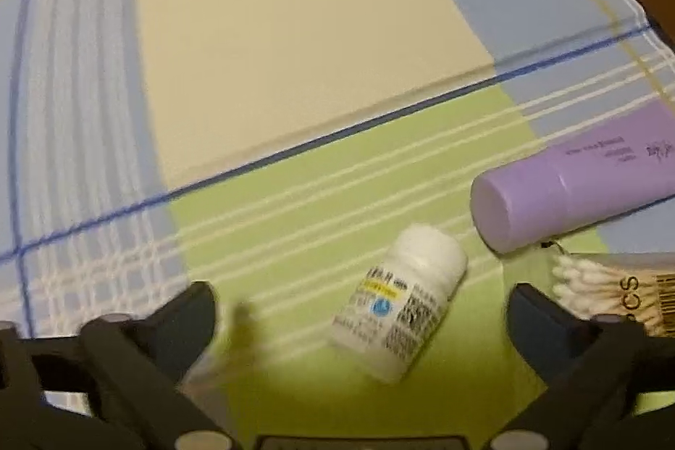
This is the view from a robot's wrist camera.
<question>What's the minimum gripper opening that fits around the white bottle @ (398, 302)?
(a) 1.6 cm (b) 2.7 cm</question>
<answer>(b)</answer>
<question>Nearer to camera: the purple tube, or the white bottle @ (398, 302)?
(a) the white bottle (b) the purple tube</question>
<answer>(a)</answer>
<question>How far is the white bottle @ (398, 302) from the purple tube @ (636, 159)?
(a) 21.5 cm (b) 10.4 cm (c) 93.0 cm (d) 44.8 cm</question>
<answer>(b)</answer>
